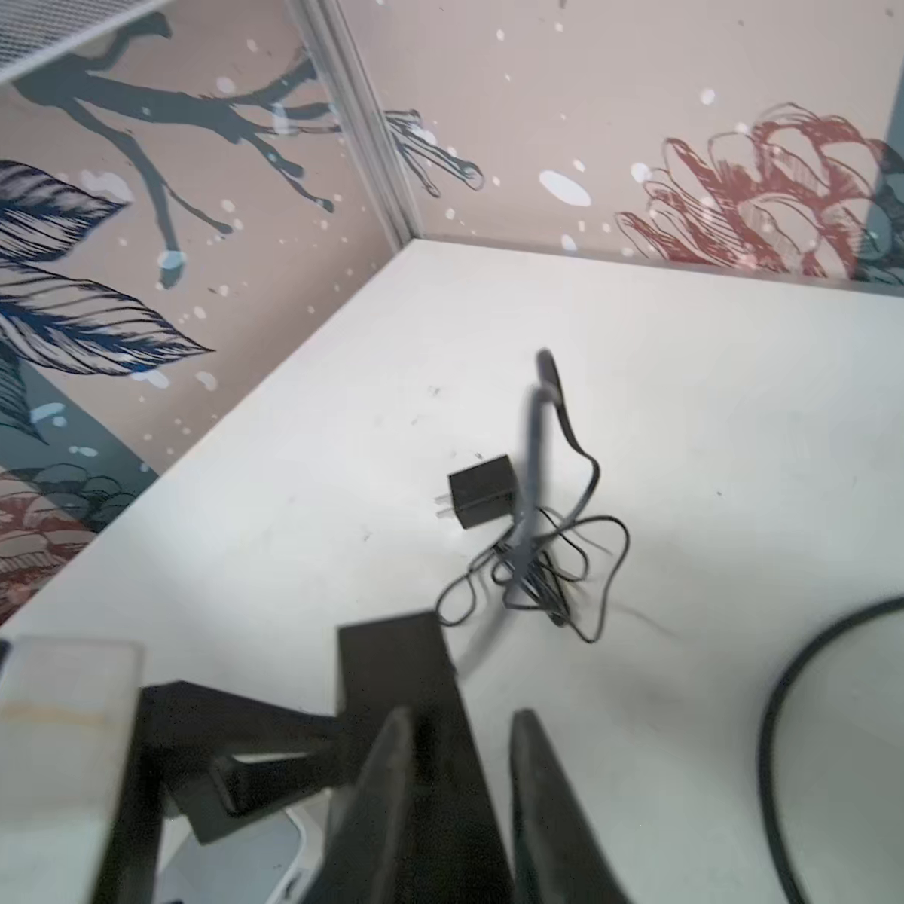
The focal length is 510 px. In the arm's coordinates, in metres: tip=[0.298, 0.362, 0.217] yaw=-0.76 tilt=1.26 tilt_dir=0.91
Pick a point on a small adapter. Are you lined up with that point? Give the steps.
Small adapter: at (484, 487)
Spot straight below the gripper: (486, 766)
Error right in the picture: about -0.032 m
Error up in the picture: about 0.205 m
Picture right, in the arm's axes = (cos(yaw), sin(yaw)) = (cos(-0.76), sin(-0.76)) = (0.725, -0.689)
Picture up, in the arm's axes = (-sin(yaw), cos(yaw)) = (0.689, 0.725)
Move = error right * picture right + error up * picture up = -0.032 * (0.725, -0.689) + 0.205 * (0.689, 0.725) = (0.118, 0.171) m
Target = tip + move = (0.298, 0.362) + (0.118, 0.171) = (0.416, 0.533) m
Length of the move = sqrt(0.118^2 + 0.171^2) = 0.208 m
Lined up (within 0.02 m)? 0.208 >= 0.02, so no
